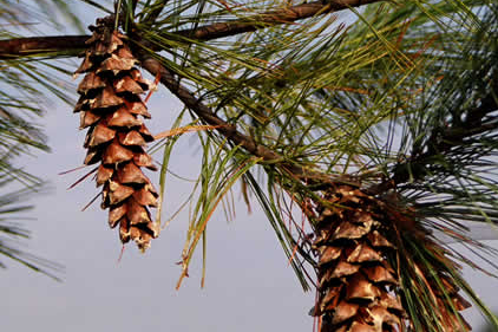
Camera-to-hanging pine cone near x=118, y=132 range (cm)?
53.7
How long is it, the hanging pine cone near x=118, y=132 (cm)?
12.5
